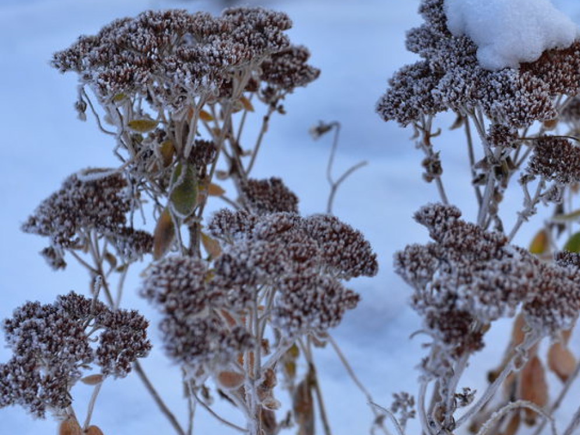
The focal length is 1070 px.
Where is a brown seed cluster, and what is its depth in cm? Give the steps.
Location: (189, 58)
Edges: (52, 62), (307, 53)
Apparent span = √((307 - 52)² + (62 - 53)²) = 255 px
True span ≈ 10.2 cm
Depth = focal length × true span / apparent span = 1070 × 10.2 / 255 = 42.8 cm
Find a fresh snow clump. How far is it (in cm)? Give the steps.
Location: (505, 21)
Edges: (444, 3), (572, 41)
Apparent span = √((572 - 444)² + (41 - 3)²) = 134 px
True span ≈ 5.4 cm
Depth = focal length × true span / apparent span = 1070 × 5.4 / 134 = 43.1 cm
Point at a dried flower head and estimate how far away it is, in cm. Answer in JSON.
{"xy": [493, 87], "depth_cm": 41.3}
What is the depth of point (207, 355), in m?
0.354
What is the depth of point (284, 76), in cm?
47.5
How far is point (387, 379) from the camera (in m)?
0.604
